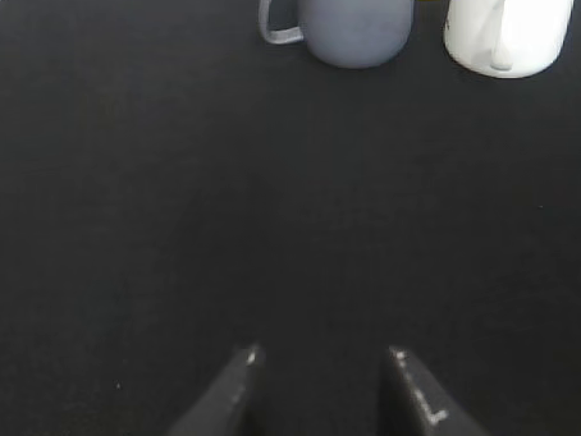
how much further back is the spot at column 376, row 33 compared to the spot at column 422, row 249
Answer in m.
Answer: 0.101 m
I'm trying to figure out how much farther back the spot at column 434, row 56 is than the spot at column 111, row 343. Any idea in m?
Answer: 0.165 m
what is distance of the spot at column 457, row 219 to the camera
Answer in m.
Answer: 0.377 m
